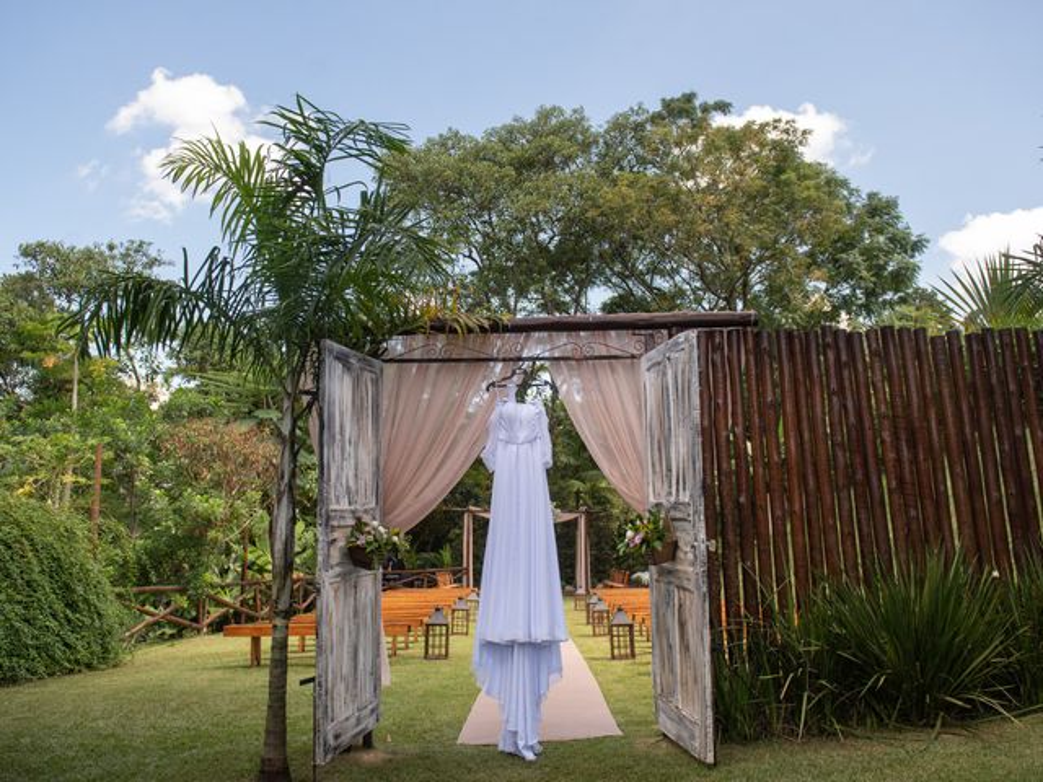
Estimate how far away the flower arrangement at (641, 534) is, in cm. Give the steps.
Edges: (618, 535), (667, 535)
True size ≈ 30.1 cm
Apparent size = 667 - 618 = 49 px
Focal length ≈ 890 px
Distance from the camera = focal length × true size / apparent size = 890 × 30.1 / 49 = 546.7 cm
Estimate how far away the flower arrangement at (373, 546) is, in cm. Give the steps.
Edges: (346, 543), (408, 543)
True size ≈ 37.5 cm
Apparent size = 408 - 346 = 62 px
Distance from the camera = focal length × true size / apparent size = 890 × 37.5 / 62 = 538.3 cm
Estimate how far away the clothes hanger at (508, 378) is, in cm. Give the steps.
Edges: (487, 380), (525, 379)
True size ≈ 26.6 cm
Apparent size = √((525 - 487)² + (380 - 379)²) = 38 px
Distance from the camera = focal length × true size / apparent size = 890 × 26.6 / 38 = 623.0 cm
